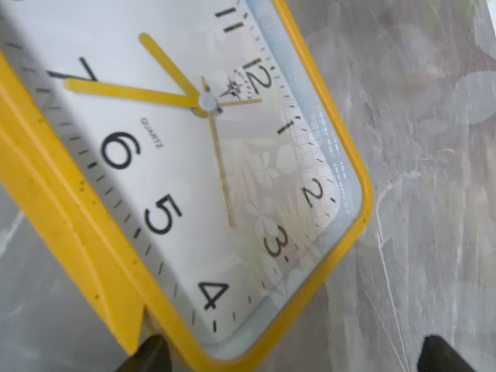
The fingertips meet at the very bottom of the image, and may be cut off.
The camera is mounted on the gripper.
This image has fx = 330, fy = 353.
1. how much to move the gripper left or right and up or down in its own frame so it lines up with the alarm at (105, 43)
Left by 65mm, then up by 71mm.
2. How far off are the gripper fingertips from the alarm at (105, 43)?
Around 110mm.
